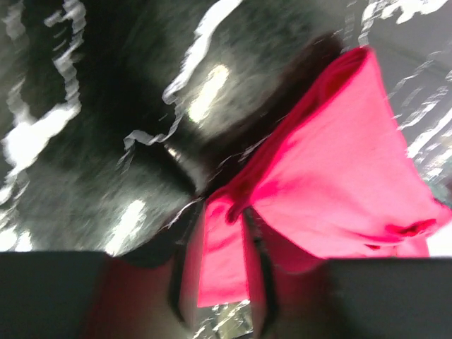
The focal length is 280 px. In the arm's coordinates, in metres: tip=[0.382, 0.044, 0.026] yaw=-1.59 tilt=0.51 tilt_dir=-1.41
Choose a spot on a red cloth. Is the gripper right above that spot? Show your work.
Red cloth: at (333, 181)
Where the gripper would land: (218, 199)
Gap right in the picture ≈ 0.102 m
Gap up in the picture ≈ -0.036 m (as if seen from straight overhead; perspective puts the point's pixel above the landing spot)
Picture right, in the arm's axes = (cos(yaw), sin(yaw)) = (cos(-1.59), sin(-1.59)) = (-0.019, -1.000)
Picture up, in the arm's axes = (-sin(yaw), cos(yaw)) = (1.000, -0.019)
Move = gap right × picture right + gap up × picture up = 0.102 × (-0.019, -1.000) + (-0.036) × (1.000, -0.019) = (-0.038, -0.101) m
New position = tip + move = (0.382, 0.044) + (-0.038, -0.101) = (0.344, -0.057) m
Distance to move = √((-0.038)² + (-0.101)²) = 0.108 m
Lined up (within 0.02 m)? 0.108 ≥ 0.02, so no
